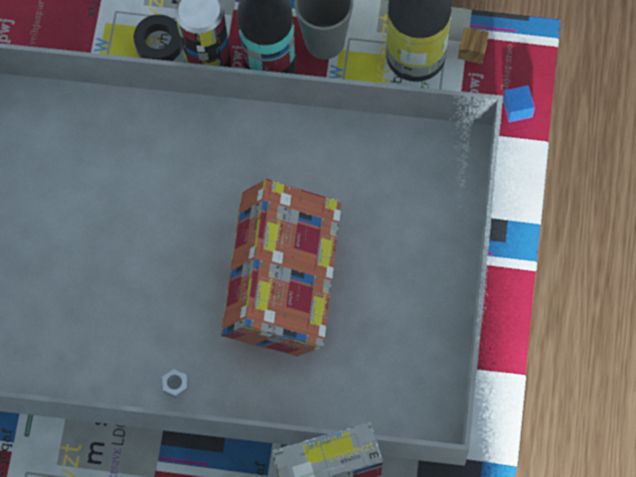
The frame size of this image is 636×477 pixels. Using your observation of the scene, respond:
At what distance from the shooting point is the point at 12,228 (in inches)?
75.52

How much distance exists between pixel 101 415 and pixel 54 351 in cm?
10.6

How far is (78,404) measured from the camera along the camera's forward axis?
1.775 m

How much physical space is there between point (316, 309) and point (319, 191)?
168 millimetres

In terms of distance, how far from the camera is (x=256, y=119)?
6.420 ft

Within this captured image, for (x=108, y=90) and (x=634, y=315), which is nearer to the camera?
(x=108, y=90)

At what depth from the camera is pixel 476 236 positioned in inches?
75.00

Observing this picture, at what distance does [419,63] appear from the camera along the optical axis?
1924 millimetres

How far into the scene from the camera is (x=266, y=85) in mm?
1923

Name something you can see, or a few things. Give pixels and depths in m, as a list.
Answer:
- block (518,103): 1.931 m

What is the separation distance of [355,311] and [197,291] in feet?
0.579

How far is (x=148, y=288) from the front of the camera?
1891mm

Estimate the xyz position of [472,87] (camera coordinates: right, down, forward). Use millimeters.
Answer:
(178, -174, 1968)

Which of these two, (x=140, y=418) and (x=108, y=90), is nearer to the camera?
(x=140, y=418)

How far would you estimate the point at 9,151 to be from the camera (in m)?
1.949

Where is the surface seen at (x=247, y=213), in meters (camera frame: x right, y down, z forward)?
(-0.076, -0.027, 1.845)

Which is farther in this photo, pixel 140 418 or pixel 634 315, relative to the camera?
pixel 634 315

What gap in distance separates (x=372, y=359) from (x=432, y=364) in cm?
6.6
